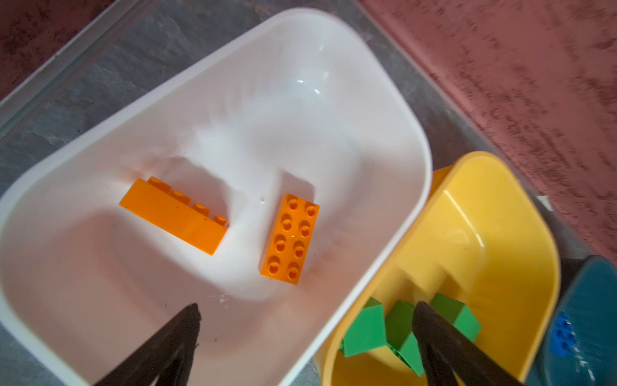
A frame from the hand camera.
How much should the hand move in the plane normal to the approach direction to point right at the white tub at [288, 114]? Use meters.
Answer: To center the white tub at [288, 114] on the tool axis, the gripper moves 0.014 m to the left and 0.057 m up.
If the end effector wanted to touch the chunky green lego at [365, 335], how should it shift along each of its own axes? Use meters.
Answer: The gripper should go 0.049 m to the right, 0.087 m down and 0.045 m forward.
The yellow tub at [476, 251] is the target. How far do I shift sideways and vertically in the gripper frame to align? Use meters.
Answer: To line the gripper up with the yellow tub at [476, 251] in its own frame, it should move 0.207 m to the right and 0.089 m down.
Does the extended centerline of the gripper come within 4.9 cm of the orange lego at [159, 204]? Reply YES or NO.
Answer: NO.
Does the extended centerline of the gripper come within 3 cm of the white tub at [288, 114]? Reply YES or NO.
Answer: NO.
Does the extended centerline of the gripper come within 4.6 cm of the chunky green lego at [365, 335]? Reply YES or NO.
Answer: NO.
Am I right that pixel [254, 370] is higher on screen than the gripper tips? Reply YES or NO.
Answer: NO.
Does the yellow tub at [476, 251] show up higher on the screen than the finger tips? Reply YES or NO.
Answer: YES.
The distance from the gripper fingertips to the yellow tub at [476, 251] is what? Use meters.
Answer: roughly 0.265 m
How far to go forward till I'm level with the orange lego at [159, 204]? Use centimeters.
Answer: About 6.2 cm.
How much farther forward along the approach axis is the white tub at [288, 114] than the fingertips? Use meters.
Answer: Roughly 0.151 m ahead of the tips.
